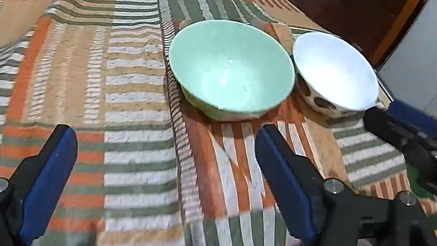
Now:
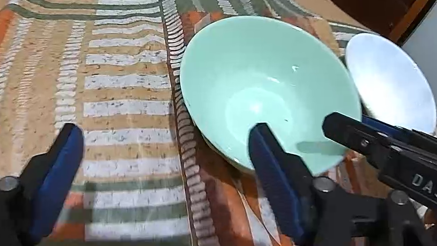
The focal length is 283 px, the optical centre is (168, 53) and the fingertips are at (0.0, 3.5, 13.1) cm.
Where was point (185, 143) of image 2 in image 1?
[173, 100]
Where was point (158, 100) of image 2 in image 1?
[156, 75]
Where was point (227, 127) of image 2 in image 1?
[202, 90]
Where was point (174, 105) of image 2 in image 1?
[167, 78]
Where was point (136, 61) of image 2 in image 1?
[142, 51]
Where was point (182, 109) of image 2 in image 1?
[171, 79]
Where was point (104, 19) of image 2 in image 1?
[119, 25]
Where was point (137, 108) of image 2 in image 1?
[142, 79]
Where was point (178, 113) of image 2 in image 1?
[169, 82]
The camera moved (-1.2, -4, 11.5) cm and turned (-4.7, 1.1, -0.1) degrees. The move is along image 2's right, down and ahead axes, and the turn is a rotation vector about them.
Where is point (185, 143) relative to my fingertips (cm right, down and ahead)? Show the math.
Same point in image 1: (173, 100)
Lens distortion: small
Without the rotation = (173, 100) rotated by (4.7, -1.1, 0.1) degrees = (167, 76)
Parallax in y = 76 - 143 = -67 px
Pixels from centre = 76 - 53 = 23 px
Depth = (focal length * move down - pixels from centre * move ahead) / parallax = (283 * (-4) - 23 * 11.5) / (-67) = (-1132 - 264.5) / (-67) = -1396.5 / (-67) = 20.8 cm
Right of the camera ~ 1.4 cm
Down from the camera ~ 6.8 cm
Offset = (right, down, depth) - fingertips = (1.4, 6.8, 20.8) - (0.0, 3.5, 13.1) = (1.4, 3.3, 7.7) cm
Between the fingers? no
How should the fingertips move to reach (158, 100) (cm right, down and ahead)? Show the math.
Same point in image 1: (156, 75)
Lens distortion: small
Without the rotation = (156, 75) rotated by (4.7, -1.1, 0.1) degrees = (151, 52)
Parallax in y = 52 - 100 = -48 px
Pixels from centre = 52 - 53 = -1 px
Depth = (focal length * move down - pixels from centre * move ahead) / parallax = (283 * (-4) - (-1) * 11.5) / (-48) = (-1132 - (-11.5)) / (-48) = -1120.5 / (-48) = 23.3 cm
Right of the camera = (x - centre x) * depth / focal length = (158 - 168) * 23.3 / 283 = -0.8 cm
Down from the camera = (y - centre y) * depth / focal length = (100 - 53) * 23.3 / 283 = 3.9 cm
Offset = (right, down, depth) - fingertips = (-0.8, 3.9, 23.3) - (0.0, 3.5, 13.1) = (-0.8, 0.4, 10.2) cm
Between the fingers? no
